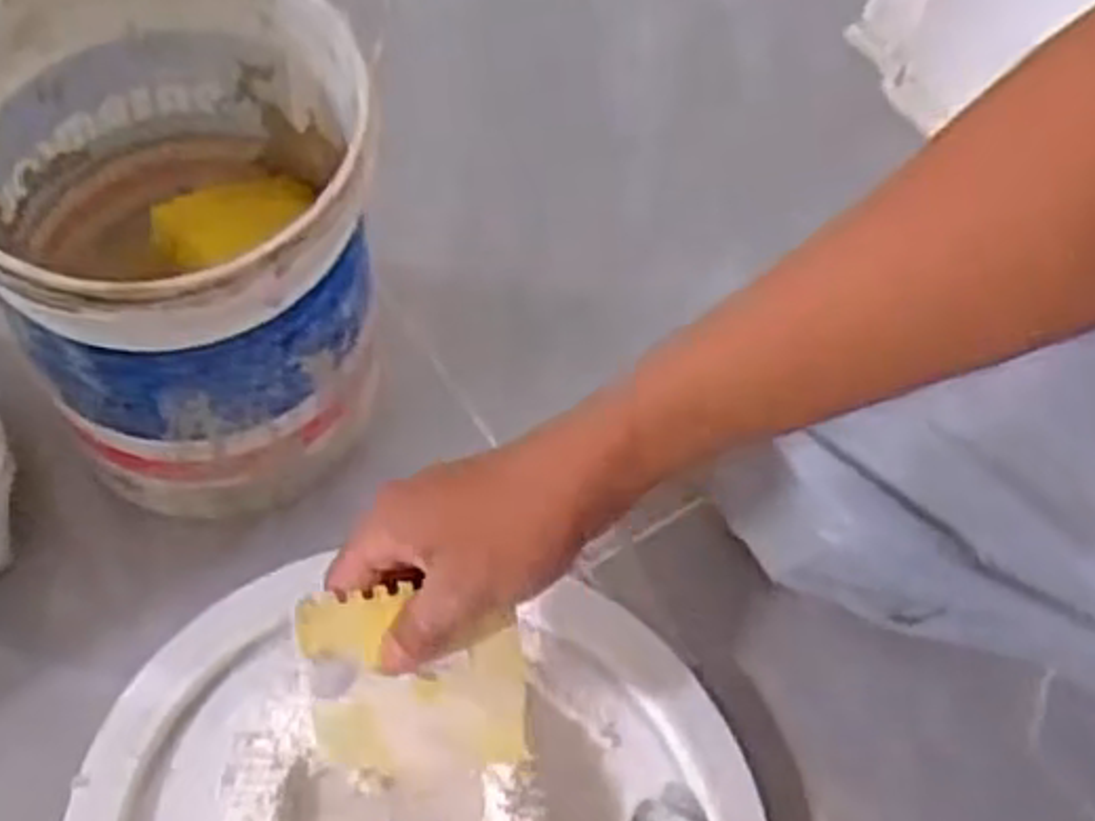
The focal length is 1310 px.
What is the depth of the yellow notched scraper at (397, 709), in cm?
52.5
